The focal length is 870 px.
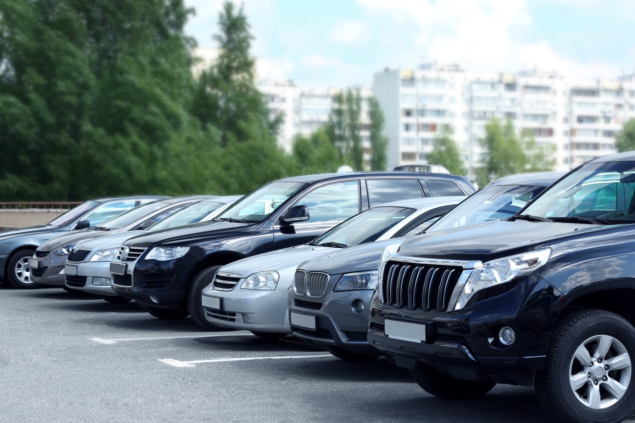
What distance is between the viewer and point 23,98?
4253cm

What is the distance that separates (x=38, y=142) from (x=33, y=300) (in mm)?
30531

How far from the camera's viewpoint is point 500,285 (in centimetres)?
509

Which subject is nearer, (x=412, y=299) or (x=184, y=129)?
(x=412, y=299)

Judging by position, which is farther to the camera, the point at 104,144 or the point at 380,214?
the point at 104,144

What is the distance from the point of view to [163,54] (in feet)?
150

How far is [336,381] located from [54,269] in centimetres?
775

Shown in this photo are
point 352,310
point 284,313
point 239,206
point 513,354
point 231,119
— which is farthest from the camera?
point 231,119

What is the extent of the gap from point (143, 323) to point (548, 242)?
700 centimetres

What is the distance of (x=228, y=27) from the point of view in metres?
63.8

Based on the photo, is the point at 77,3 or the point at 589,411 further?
the point at 77,3

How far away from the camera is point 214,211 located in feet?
41.5

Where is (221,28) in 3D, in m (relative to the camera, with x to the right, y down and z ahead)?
(-7.06, -13.54, 63.91)

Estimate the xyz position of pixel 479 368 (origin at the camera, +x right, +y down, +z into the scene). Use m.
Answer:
(0.97, 0.94, 5.15)

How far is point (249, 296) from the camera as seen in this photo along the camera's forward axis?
27.6ft

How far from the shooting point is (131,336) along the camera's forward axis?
9.79m

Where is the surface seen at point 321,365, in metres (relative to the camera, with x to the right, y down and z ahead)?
(0.03, 1.43, 8.02)

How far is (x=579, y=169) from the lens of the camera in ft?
22.1

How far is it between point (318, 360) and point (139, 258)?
3.01 m

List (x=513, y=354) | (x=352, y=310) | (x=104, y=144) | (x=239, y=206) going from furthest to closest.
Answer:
(x=104, y=144) > (x=239, y=206) > (x=352, y=310) > (x=513, y=354)

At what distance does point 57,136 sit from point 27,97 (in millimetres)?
2362

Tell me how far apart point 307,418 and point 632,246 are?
2355mm

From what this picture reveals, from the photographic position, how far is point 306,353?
873 centimetres
